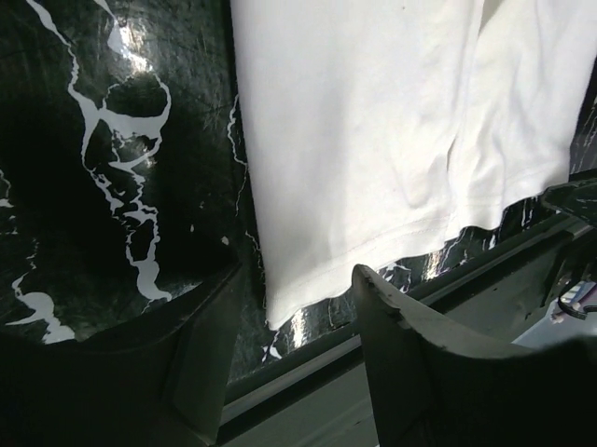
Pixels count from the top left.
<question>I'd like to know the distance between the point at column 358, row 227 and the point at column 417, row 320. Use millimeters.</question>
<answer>85 mm</answer>
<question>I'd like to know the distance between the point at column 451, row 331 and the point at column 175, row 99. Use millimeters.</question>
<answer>100 mm</answer>
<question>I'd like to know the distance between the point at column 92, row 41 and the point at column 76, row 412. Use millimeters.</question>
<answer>90 mm</answer>
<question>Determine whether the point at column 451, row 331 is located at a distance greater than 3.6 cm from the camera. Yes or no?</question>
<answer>Yes</answer>
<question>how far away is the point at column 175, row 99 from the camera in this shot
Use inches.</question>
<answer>4.4 in</answer>
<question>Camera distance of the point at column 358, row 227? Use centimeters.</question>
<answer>17.0 cm</answer>
